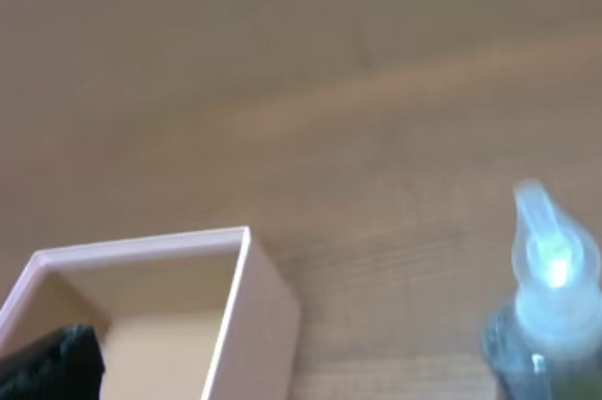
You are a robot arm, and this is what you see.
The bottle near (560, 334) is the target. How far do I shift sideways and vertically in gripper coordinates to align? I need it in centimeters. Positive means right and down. (9.1, 10.6)
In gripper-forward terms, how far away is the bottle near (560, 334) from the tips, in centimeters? 12.2
